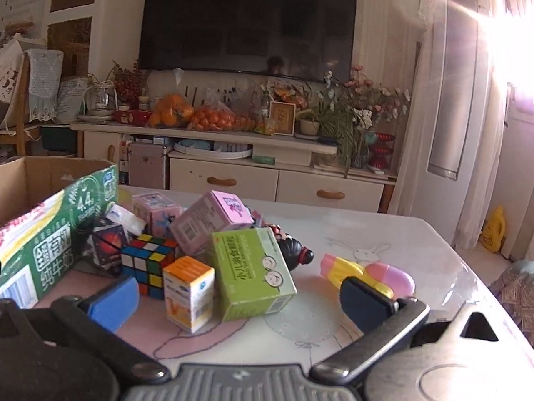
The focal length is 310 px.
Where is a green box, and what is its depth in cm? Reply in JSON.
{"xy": [255, 283], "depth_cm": 28.0}
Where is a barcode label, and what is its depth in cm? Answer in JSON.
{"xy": [18, 289], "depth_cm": 23.9}
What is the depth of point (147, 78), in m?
1.530
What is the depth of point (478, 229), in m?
1.184
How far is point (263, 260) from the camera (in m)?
0.297
